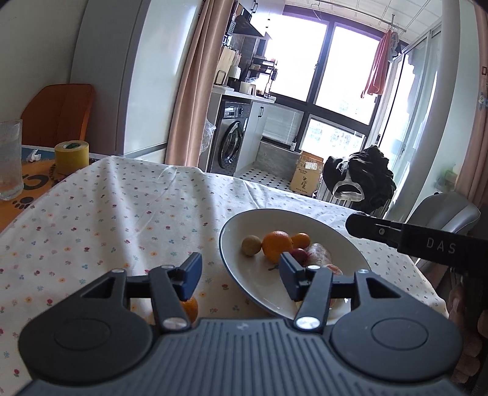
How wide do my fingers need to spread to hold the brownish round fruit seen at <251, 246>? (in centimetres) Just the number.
2.7
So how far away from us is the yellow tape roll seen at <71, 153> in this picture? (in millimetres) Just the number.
342
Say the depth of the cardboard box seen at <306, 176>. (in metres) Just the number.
2.419
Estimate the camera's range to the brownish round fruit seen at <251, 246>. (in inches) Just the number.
10.9
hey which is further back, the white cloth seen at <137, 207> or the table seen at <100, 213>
white cloth
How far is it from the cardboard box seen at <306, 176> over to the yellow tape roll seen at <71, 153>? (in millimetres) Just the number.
2334
